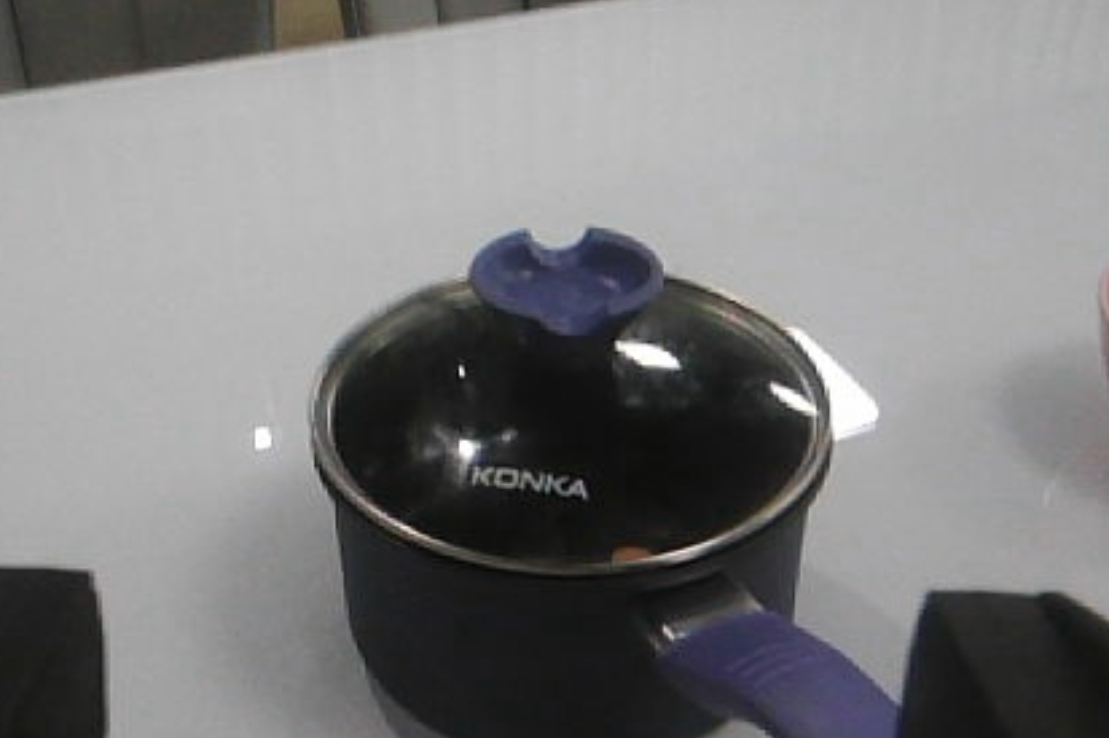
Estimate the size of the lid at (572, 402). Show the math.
True size ≈ 16.7 cm
Opposite edges: (315, 411), (824, 394)
Size in the image = √((824 - 315)² + (411 - 394)²) = 509 px
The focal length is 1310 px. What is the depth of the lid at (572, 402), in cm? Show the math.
Depth = focal length · true size / size in the image = 1310 · 16.7 / 509 = 43.0 cm
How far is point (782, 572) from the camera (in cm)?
40.2
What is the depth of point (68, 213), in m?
0.753
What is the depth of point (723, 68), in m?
0.910
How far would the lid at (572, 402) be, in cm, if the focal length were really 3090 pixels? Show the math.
Depth = focal length · true size / size in the image = 3090 · 16.7 / 509 = 101.4 cm
